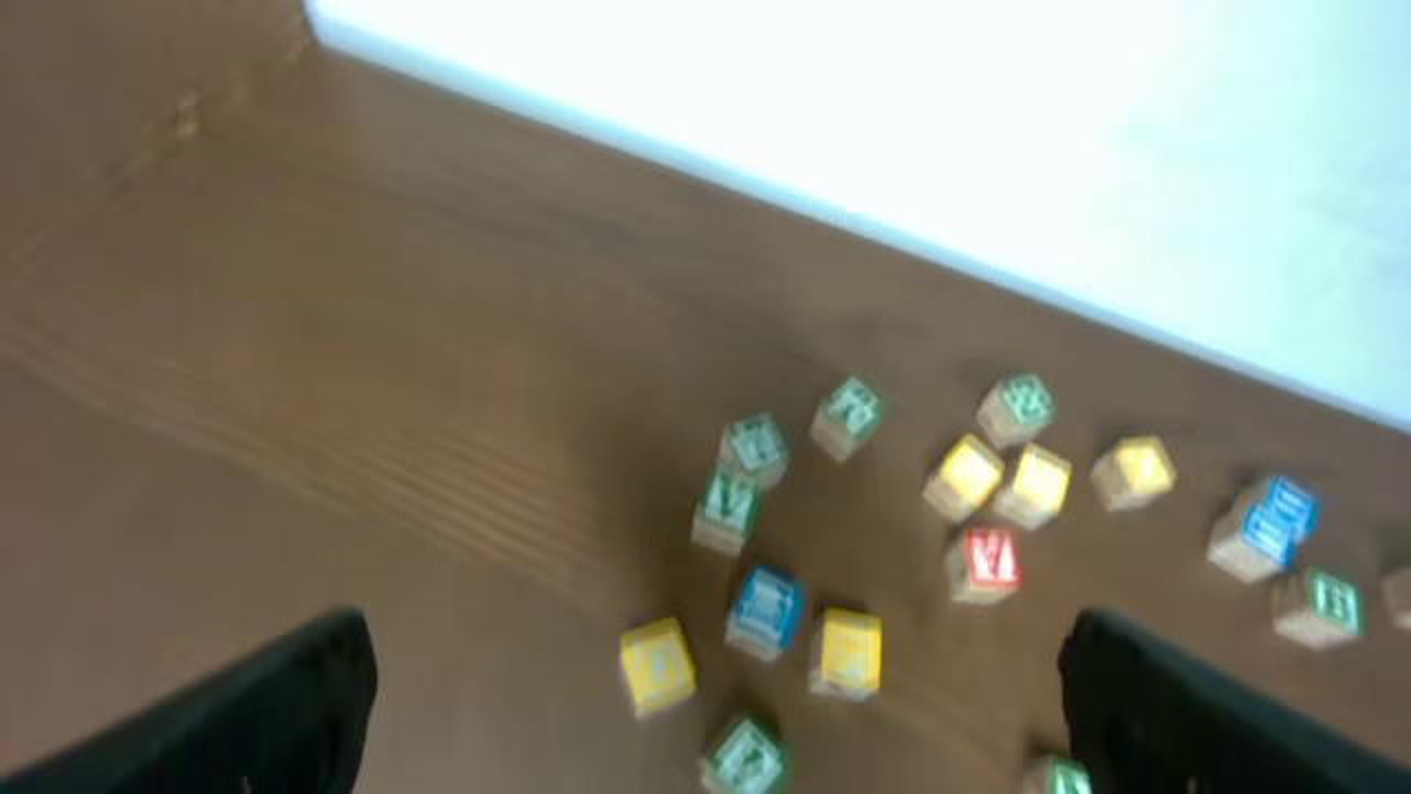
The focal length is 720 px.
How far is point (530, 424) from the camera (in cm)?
44.3
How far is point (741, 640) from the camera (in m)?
0.382
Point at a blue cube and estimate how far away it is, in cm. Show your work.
Position in the image: (761, 627)
Edge pixels: (737, 601), (797, 626)
Apparent size = √((797 - 737)² + (626 - 601)²) = 65 px
Actual size ≈ 3.3 cm
Distance = focal length · actual size / apparent size = 720 · 3.3 / 65 = 36.6 cm
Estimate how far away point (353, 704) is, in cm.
9.1
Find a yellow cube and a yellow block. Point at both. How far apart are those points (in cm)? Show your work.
Yellow cube: pixel (845, 676), depth ≈ 35.9 cm
Yellow block: pixel (973, 466), depth ≈ 43.3 cm
Difference across the image ≈ 13.4 cm
Depth difference = 43.3 - 35.9 = 7.4 cm
Straight-line distance = √(difference across the image² + depth difference²) = √(13.4² + 7.4²) = 15.3 cm
